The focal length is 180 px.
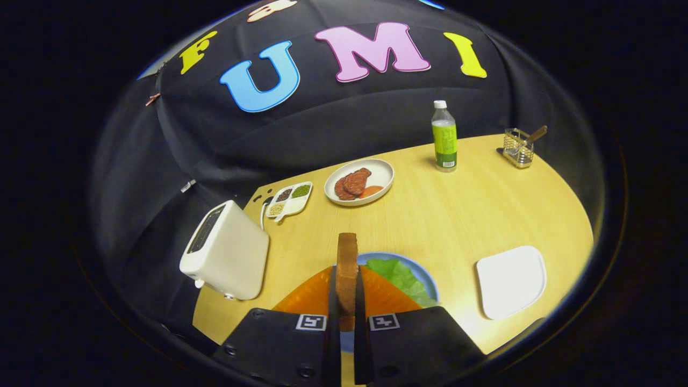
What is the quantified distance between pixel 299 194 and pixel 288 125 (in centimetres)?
31.9

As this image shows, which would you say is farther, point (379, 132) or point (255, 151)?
point (255, 151)

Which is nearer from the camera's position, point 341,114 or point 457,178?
point 457,178

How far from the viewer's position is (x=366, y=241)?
34.8cm

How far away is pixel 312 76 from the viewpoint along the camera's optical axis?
17.54 inches

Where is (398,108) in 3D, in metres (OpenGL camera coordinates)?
(0.176, 0.381, -0.539)

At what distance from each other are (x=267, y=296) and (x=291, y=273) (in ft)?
0.275

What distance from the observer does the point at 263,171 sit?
754 millimetres

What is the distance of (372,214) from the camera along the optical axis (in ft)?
1.328

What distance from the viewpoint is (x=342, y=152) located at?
682mm

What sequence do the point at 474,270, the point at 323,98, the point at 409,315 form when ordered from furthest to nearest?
the point at 323,98 > the point at 474,270 > the point at 409,315

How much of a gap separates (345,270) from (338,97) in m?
0.615

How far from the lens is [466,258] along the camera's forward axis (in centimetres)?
24.0

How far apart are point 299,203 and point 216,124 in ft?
1.974

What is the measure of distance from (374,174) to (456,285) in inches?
16.14

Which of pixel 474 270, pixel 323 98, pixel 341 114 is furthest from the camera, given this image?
pixel 341 114

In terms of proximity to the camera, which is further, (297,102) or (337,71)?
(297,102)

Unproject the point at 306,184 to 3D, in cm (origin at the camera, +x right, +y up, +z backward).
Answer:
(-15.0, 6.7, -60.2)

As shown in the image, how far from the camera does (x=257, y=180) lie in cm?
79.3

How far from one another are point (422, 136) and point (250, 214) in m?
0.748

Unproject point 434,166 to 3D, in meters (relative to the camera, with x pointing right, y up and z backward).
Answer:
(0.253, 0.115, -0.472)

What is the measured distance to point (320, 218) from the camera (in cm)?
44.9

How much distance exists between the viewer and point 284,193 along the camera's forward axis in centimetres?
59.3
